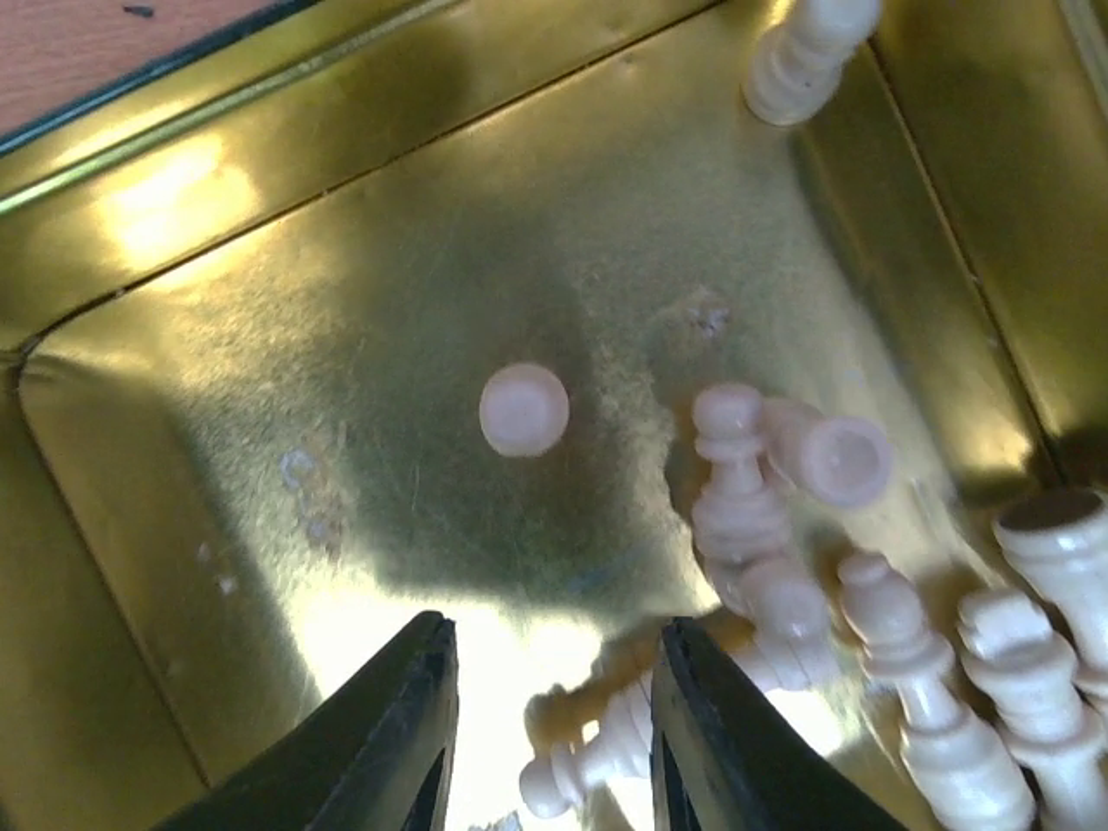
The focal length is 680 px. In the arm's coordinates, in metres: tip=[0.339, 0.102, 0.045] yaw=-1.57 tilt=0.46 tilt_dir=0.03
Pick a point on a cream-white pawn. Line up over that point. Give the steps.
Cream-white pawn: at (959, 766)
Spot straight below the gripper: (567, 585)
Gap right in the image ≈ 0.065 m
Gap up in the image ≈ -0.027 m
Image right, in the arm's axes = (cos(yaw), sin(yaw)) = (cos(-1.57), sin(-1.57)) = (0.001, -1.000)
Image up, in the arm's axes = (-sin(yaw), cos(yaw)) = (1.000, 0.001)
Move = gap right × image right + gap up × image up = 0.065 × (0.001, -1.000) + (-0.027) × (1.000, 0.001) = (-0.027, -0.065) m
Goal = tip + move = (0.339, 0.102) + (-0.027, -0.065) = (0.312, 0.037) m
Length of the move = √((-0.027)² + (-0.065)²) = 0.070 m
Lined up already (within 0.02 m)? 0.070 ≥ 0.02, so no
